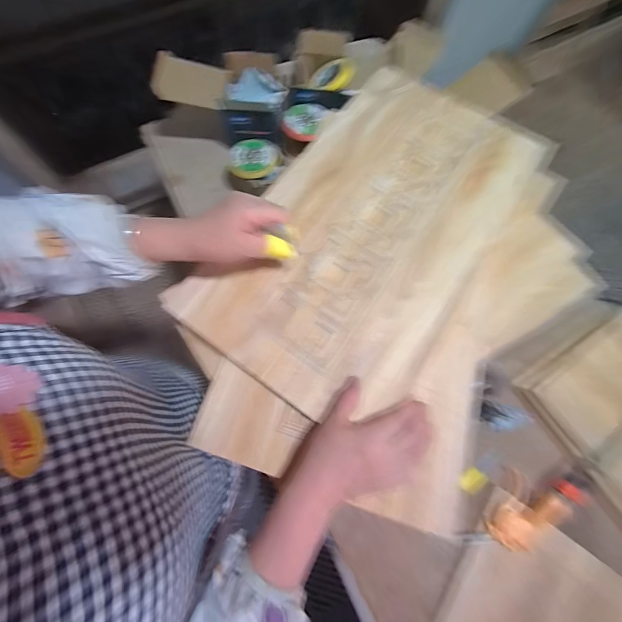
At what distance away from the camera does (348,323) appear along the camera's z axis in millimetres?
353

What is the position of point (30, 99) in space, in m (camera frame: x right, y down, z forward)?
(-1.102, -0.829, 1.044)

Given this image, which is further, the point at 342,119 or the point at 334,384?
the point at 342,119

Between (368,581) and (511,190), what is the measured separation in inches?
27.31

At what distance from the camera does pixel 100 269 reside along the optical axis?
28.2 cm

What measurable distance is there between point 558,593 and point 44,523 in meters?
0.734

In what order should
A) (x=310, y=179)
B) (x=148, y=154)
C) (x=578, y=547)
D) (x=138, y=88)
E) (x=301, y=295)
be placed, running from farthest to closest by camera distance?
1. (x=138, y=88)
2. (x=148, y=154)
3. (x=578, y=547)
4. (x=310, y=179)
5. (x=301, y=295)

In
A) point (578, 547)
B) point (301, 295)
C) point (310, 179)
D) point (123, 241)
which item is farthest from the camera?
point (578, 547)

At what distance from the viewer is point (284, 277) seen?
368mm

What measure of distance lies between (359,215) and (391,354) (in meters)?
0.211

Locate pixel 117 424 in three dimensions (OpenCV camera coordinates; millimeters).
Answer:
(-146, 86, 200)

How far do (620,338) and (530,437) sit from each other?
265 mm

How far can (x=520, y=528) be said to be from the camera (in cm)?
45.7

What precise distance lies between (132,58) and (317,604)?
2.429m

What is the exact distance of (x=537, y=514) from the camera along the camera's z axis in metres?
0.469

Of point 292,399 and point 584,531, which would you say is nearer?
point 292,399

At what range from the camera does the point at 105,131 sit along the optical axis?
1.321 meters

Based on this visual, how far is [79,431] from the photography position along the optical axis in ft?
0.578

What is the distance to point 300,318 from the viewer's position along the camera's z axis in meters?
0.354

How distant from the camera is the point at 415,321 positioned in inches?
13.88

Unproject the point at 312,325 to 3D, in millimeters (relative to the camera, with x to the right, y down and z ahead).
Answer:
(2, 19, 351)

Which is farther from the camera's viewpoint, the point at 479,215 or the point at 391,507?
the point at 479,215

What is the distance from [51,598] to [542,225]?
2.147 feet
